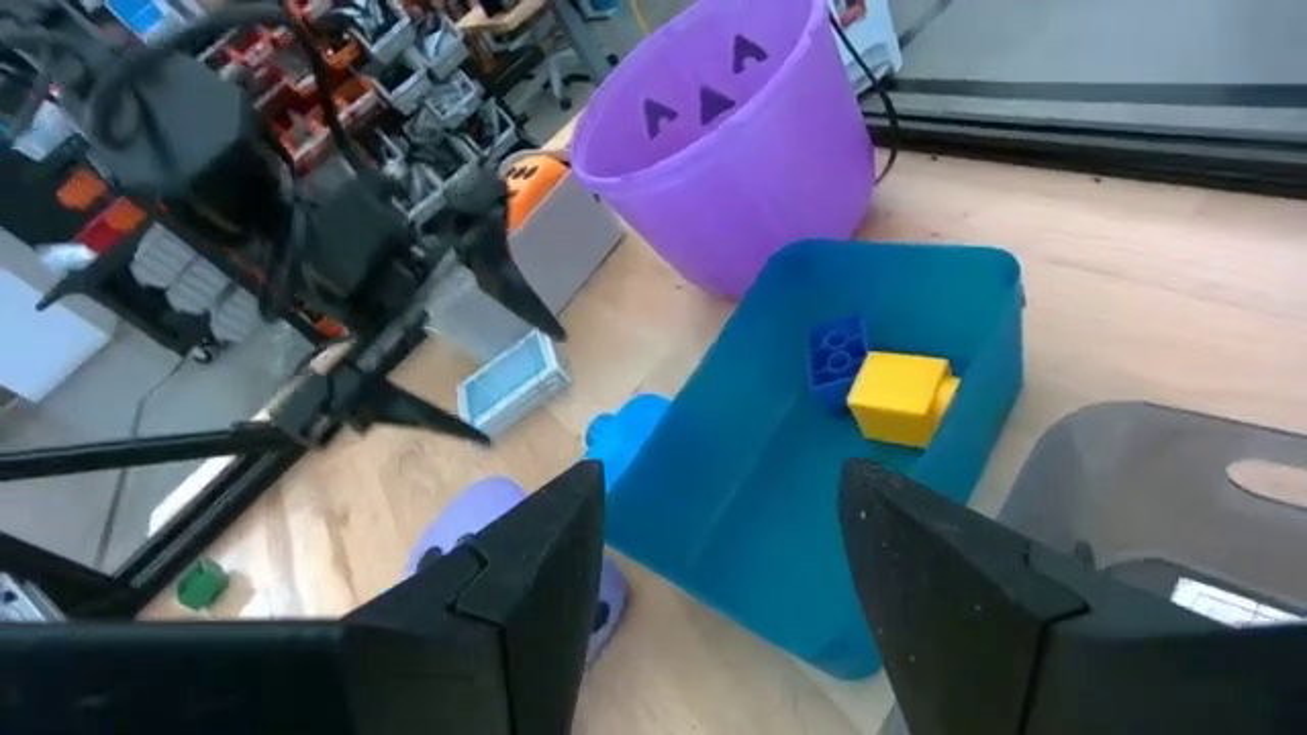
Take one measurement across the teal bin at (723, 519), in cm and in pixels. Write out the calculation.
Real size ≈ 19.3 cm
Edges: (725, 614), (922, 246)
Size in the image = √((922 − 725)² + (614 − 246)²) = 417 px
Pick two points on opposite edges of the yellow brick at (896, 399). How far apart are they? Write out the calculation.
Real size ≈ 4.1 cm
Edges: (892, 442), (902, 354)
Size in the image = √((902 − 892)² + (442 − 354)²) = 89 px
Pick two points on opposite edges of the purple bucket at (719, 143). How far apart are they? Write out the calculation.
Real size ≈ 14.6 cm
Edges: (613, 207), (846, 79)
Size in the image = √((846 − 613)² + (207 − 79)²) = 266 px
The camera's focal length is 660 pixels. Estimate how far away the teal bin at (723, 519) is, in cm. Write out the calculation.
Depth = focal length × real size / size in the image = 660 × 19.3 / 417 = 30.5 cm
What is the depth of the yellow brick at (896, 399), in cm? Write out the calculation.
Depth = focal length × real size / size in the image = 660 × 4.1 / 89 = 30.4 cm
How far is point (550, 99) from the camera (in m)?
3.648
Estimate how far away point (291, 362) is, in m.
2.708
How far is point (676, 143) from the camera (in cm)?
48.9
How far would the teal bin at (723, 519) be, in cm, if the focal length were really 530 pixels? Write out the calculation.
Depth = focal length × real size / size in the image = 530 × 19.3 / 417 = 24.5 cm
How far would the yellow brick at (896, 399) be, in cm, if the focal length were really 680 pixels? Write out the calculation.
Depth = focal length × real size / size in the image = 680 × 4.1 / 89 = 31.3 cm
